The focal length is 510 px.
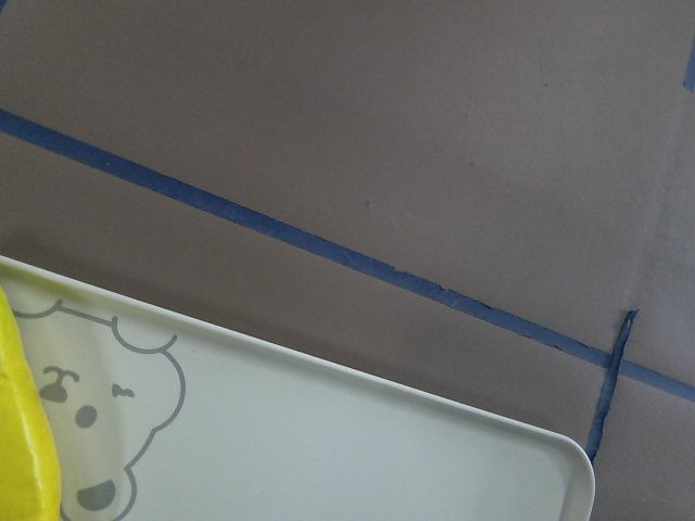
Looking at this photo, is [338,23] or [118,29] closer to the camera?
[118,29]

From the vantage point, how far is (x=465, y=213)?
305 millimetres

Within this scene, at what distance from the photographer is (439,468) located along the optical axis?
11.46 inches

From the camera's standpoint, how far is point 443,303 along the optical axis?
0.30m

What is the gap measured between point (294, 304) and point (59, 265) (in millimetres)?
116

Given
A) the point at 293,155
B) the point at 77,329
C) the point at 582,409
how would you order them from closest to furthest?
1. the point at 77,329
2. the point at 293,155
3. the point at 582,409

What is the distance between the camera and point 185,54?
262 mm

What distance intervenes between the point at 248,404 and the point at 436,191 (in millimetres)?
160

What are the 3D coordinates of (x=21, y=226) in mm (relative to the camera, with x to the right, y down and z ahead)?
(-153, -17, 236)

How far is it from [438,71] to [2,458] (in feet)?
0.96

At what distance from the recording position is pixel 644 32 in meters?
0.35

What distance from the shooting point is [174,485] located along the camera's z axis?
24.9 cm

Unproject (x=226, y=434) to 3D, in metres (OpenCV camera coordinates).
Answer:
(-0.062, 0.087, 0.257)

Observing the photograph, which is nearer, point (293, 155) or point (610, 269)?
point (293, 155)

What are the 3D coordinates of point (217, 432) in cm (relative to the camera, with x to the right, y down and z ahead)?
(-6.6, 8.6, 25.6)

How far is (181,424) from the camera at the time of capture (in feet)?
0.82

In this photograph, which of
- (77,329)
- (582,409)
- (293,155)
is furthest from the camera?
(582,409)

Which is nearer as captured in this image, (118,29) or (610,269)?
(118,29)

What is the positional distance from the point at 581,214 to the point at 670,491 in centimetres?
20.1

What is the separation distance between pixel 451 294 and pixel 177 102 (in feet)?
0.61

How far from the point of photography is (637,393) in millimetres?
339

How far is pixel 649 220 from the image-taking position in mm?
347

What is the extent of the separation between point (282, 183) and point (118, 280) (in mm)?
96
